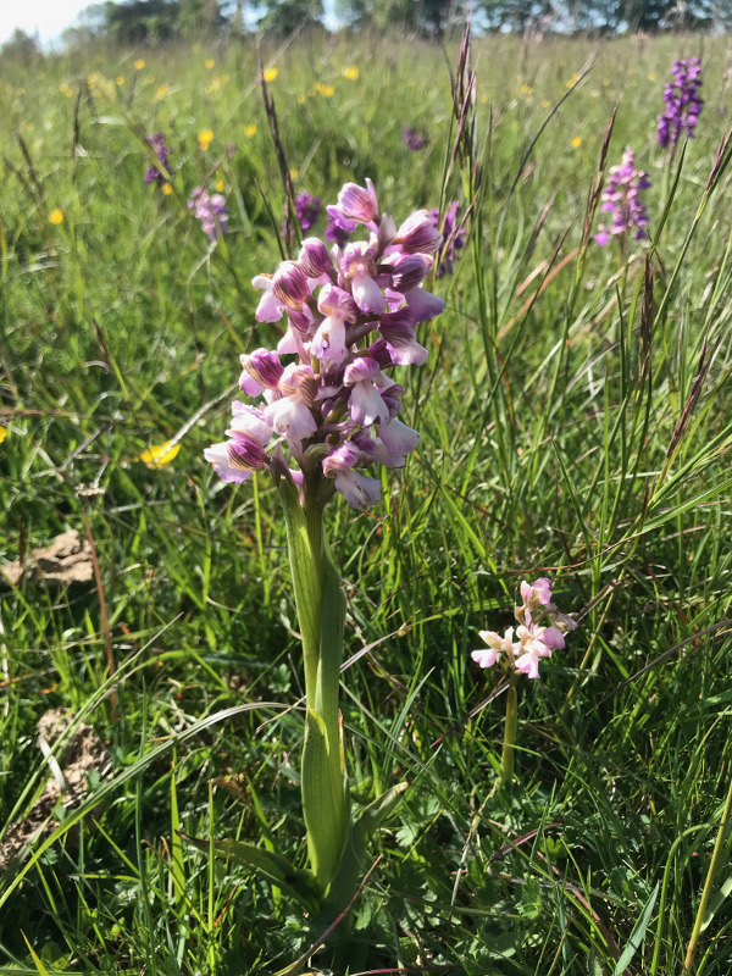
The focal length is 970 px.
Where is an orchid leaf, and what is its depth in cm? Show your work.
Position in the image: (322, 802)
Edge pixels: (312, 709), (326, 887)
Size in pixels = sqrt((326 - 312)**2 + (887 - 709)**2) = 179 px
Real size ~ 4.2 cm
Distance = focal length * real size / size in pixels = 970 * 4.2 / 179 = 22.8 cm
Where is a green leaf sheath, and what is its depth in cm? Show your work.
Position in the image: (320, 680)
Edge pixels: (309, 493), (327, 885)
Size in pixels = sqrt((327 - 309)**2 + (885 - 493)**2) = 392 px
Real size ~ 9.0 cm
Distance = focal length * real size / size in pixels = 970 * 9.0 / 392 = 22.3 cm
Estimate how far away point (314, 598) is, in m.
0.221
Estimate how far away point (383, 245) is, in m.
0.207
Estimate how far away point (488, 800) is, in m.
0.262
